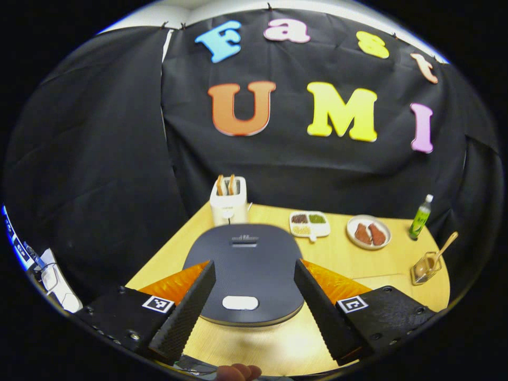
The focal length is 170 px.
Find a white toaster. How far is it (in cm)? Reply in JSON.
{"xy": [229, 205], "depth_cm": 47.2}
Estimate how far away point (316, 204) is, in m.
0.77
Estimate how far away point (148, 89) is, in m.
0.52
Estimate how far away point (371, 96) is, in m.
0.49
